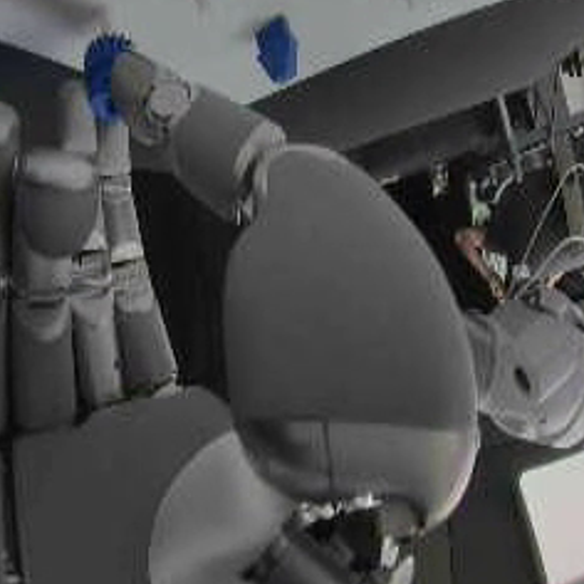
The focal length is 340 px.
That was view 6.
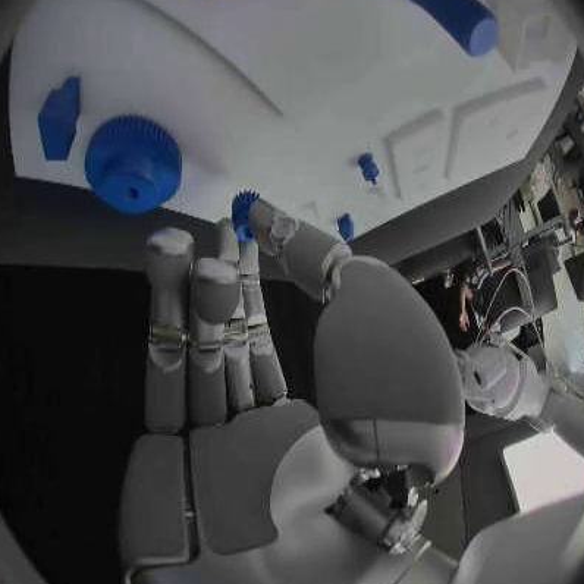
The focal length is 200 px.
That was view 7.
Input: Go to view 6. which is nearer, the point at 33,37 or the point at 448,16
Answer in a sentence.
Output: The point at 33,37 is the nearer one.
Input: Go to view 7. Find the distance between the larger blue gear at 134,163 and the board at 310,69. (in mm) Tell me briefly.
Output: approx 95 mm
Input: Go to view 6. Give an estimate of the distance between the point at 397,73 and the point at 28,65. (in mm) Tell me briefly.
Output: roughly 304 mm
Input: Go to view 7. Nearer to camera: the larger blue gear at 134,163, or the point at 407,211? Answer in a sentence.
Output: The larger blue gear at 134,163 is nearer the lens.
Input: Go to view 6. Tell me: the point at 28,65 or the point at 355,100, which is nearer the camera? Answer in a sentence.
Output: It's the point at 28,65.
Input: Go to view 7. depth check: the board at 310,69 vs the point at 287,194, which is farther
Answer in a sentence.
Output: The farther one is the point at 287,194.
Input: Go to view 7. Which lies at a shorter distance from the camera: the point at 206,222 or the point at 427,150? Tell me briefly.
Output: Looks like the point at 427,150.
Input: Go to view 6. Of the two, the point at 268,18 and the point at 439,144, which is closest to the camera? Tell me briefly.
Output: Should be the point at 268,18.
